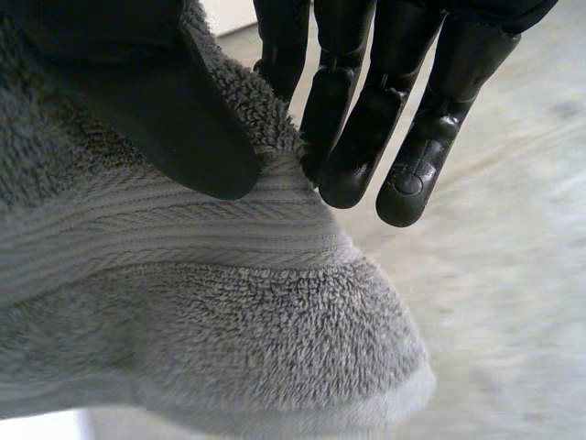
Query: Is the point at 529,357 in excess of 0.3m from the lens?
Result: Yep
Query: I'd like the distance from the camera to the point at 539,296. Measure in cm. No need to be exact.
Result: 59cm
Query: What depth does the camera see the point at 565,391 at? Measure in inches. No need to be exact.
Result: 21in
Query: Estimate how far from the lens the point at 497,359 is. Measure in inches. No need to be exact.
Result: 22in
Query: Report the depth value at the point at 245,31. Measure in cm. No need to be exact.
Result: 90cm
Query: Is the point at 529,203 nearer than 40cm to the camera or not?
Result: Nope
